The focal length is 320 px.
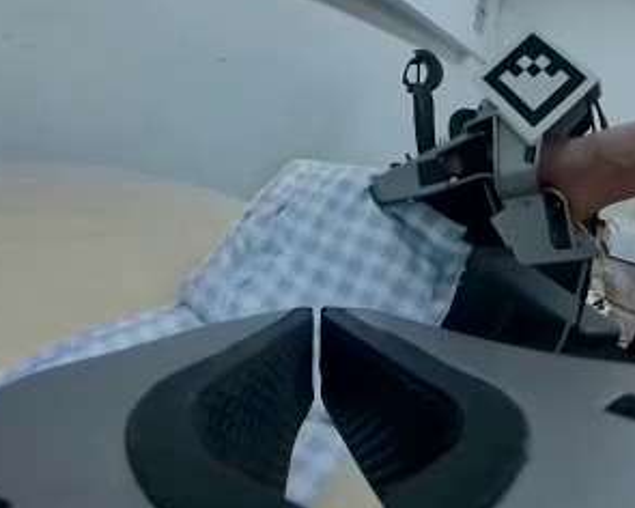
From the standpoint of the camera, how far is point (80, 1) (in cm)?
58.1

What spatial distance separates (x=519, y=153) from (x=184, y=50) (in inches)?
42.40

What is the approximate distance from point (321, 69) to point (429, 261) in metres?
1.407

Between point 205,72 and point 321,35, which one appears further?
point 321,35

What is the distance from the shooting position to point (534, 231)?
0.690 ft

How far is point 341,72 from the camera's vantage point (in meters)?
1.485

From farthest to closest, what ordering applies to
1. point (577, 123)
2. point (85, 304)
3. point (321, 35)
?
point (321, 35)
point (85, 304)
point (577, 123)

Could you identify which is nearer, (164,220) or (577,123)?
(577,123)

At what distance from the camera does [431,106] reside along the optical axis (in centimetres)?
109.2

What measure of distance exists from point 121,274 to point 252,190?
3.732 feet

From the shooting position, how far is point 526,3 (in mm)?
2452

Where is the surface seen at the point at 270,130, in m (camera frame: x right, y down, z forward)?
(-0.208, -0.525, 1.323)

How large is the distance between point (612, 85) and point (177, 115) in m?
3.720

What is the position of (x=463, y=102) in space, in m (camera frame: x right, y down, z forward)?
(1.487, -1.433, 2.830)

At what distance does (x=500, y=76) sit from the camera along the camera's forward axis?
18.3cm

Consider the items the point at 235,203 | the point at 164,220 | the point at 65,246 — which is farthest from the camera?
the point at 235,203

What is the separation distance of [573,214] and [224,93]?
1.165 metres

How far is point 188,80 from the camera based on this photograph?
94.7 centimetres

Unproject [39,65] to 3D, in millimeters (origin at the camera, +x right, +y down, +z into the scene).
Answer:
(-750, -440, 603)

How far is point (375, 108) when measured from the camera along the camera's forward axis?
6.078 ft

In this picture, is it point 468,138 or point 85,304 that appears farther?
point 85,304

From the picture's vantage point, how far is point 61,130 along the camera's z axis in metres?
0.737

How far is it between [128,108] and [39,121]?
26.8 centimetres
